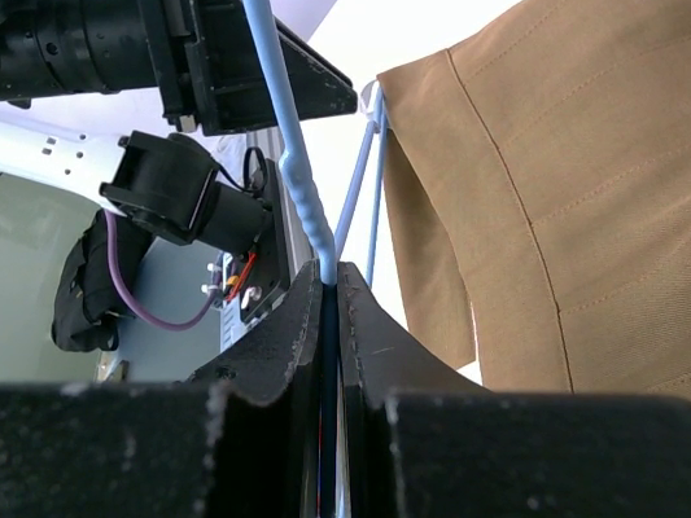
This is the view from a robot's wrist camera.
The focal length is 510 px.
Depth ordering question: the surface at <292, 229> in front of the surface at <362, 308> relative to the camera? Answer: Nope
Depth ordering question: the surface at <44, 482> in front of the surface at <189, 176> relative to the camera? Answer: Yep
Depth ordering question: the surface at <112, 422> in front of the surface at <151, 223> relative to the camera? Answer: Yep
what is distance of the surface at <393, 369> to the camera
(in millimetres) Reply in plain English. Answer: 82 millimeters from the camera.
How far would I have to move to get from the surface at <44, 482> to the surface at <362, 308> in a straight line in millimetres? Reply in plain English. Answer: Straight line: 86 millimeters.
